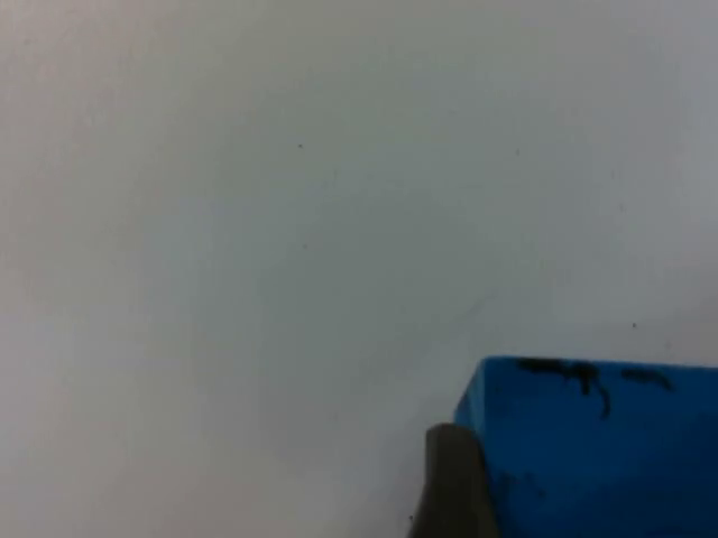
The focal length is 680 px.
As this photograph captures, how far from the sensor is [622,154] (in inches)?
6.99

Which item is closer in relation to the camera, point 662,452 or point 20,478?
point 662,452

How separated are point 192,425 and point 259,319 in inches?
1.12

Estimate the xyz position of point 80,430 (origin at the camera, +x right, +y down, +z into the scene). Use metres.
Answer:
(-0.062, 0.032, 0.155)

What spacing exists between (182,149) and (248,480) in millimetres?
86

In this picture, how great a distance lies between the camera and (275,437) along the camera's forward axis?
0.505 feet

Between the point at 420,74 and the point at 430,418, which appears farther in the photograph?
the point at 420,74

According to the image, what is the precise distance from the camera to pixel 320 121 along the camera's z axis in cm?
18.2

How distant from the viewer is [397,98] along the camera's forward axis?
18.4 cm

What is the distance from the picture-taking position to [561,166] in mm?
177

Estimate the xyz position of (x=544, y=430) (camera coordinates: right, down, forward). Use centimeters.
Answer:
(2.9, 2.2, 10.7)

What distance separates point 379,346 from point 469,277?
0.028 metres

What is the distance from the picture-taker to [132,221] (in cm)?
17.3

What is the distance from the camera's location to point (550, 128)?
0.181m

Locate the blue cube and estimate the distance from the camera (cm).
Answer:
[595,450], 10.4 cm

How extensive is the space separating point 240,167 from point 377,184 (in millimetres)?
36

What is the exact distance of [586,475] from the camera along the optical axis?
0.102 meters

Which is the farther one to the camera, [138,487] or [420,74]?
[420,74]
